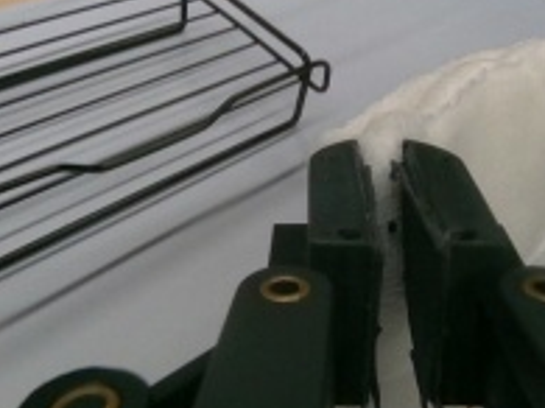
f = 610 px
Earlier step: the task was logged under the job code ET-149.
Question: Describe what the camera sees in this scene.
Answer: A dark gripper reaches in from the bottom of the view, over a pale, smooth surface. A black wire rack sits at the upper left, and a piece of whitish fabric lies at the right, behind the gripper's fingers.

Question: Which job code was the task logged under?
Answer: The task was logged under job code ET-149.

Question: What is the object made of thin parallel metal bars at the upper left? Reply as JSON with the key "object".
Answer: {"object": "wire rack"}

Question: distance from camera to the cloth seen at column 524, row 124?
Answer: About 5.2 in

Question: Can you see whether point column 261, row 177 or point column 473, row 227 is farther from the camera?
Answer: Point column 261, row 177

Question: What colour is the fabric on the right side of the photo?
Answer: It is off-white.

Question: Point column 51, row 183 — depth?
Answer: About 11.2 in

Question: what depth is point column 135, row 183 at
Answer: About 11.5 in

